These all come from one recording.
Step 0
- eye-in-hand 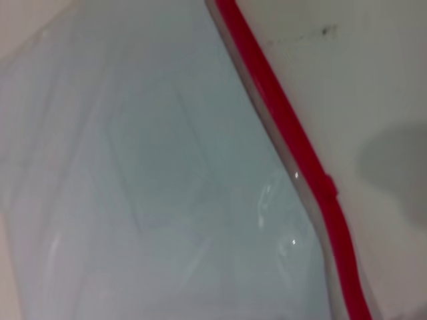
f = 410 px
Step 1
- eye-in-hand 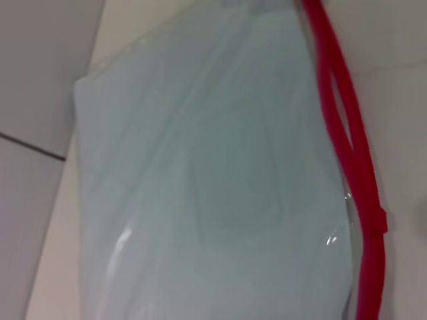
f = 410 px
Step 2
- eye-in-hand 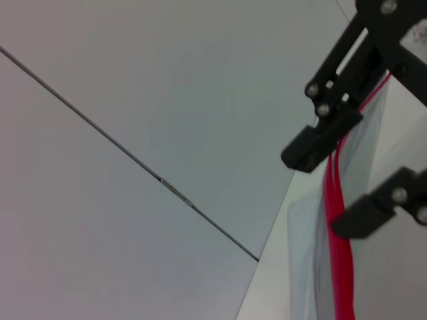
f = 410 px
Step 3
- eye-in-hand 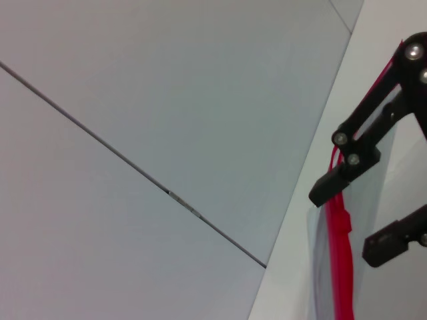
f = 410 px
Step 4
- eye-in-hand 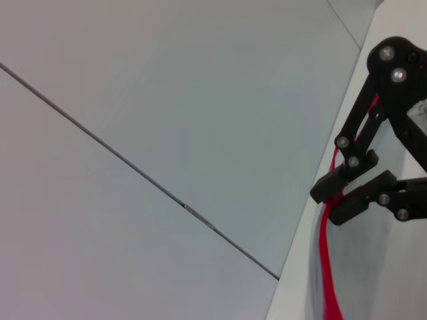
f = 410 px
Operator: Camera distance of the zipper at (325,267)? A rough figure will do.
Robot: 18 inches
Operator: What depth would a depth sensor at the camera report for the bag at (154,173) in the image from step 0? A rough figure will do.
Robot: 11 inches
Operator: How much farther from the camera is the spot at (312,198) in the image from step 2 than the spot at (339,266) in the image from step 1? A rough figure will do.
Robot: 11 inches
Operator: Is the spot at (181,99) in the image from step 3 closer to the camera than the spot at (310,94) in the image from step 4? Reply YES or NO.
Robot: YES
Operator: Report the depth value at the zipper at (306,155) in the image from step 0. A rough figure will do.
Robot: 9 inches
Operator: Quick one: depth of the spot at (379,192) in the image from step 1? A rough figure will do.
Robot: 9 inches
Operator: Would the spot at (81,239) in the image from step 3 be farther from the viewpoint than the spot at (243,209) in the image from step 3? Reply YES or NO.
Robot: NO
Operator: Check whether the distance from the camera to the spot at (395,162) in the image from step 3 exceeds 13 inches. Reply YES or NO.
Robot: YES
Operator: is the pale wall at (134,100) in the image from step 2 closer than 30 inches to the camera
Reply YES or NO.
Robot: YES
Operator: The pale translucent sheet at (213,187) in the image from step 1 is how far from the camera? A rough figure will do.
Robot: 11 inches
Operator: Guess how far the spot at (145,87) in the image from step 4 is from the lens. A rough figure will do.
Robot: 16 inches
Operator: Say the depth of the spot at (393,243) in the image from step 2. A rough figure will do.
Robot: 15 inches
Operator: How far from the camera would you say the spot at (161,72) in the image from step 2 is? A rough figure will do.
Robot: 16 inches
